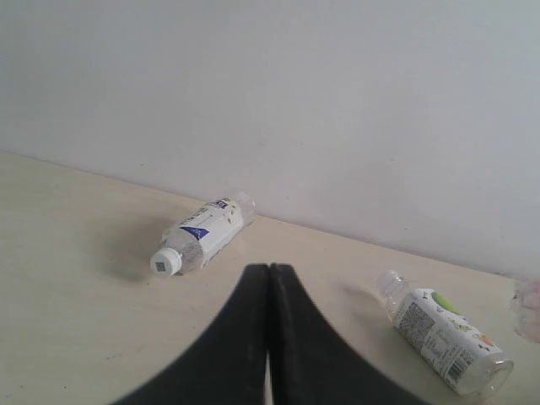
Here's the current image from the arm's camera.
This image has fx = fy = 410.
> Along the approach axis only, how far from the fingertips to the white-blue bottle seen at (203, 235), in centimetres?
~33.0 cm
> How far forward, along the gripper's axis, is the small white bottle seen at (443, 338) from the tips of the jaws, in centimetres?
~29.0 cm
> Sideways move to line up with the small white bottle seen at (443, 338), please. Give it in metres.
Right by 0.201 m
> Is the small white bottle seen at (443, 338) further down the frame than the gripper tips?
Yep
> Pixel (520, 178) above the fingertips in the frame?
Yep
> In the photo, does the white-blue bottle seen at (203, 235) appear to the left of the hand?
Yep
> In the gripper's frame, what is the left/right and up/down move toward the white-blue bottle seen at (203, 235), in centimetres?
Left by 7.7 cm / down by 15.4 cm
